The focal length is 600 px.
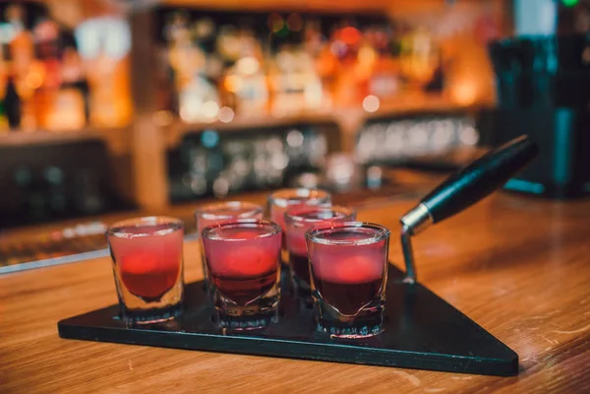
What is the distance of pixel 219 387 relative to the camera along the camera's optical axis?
0.52 m

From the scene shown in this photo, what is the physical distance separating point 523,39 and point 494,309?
792 mm

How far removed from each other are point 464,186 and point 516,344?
204 millimetres

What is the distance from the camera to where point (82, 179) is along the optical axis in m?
2.44

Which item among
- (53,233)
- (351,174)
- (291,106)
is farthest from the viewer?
(291,106)

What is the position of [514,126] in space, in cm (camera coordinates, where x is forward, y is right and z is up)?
(133, 48, 15)

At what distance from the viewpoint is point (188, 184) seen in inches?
101

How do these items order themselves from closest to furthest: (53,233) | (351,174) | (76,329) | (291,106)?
(76,329), (53,233), (351,174), (291,106)

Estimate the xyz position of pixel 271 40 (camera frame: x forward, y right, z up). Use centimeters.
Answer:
(291, -11, 75)

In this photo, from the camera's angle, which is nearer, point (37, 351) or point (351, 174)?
point (37, 351)

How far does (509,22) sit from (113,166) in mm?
2114

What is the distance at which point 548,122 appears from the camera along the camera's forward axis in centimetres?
126

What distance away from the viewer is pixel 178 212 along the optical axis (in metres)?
1.47

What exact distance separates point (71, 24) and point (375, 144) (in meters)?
1.46

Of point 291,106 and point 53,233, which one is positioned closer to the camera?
point 53,233

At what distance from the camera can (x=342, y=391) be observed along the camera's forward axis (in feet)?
1.65

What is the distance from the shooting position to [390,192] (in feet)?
4.85

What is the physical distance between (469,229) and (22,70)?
1.93 m

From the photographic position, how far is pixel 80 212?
7.82ft

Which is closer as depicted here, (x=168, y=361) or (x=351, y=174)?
(x=168, y=361)

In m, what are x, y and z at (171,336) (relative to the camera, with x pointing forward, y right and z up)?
(0.61, -0.12, -0.14)

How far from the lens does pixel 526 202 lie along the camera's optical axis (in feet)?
4.14

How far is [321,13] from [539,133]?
2.05 meters
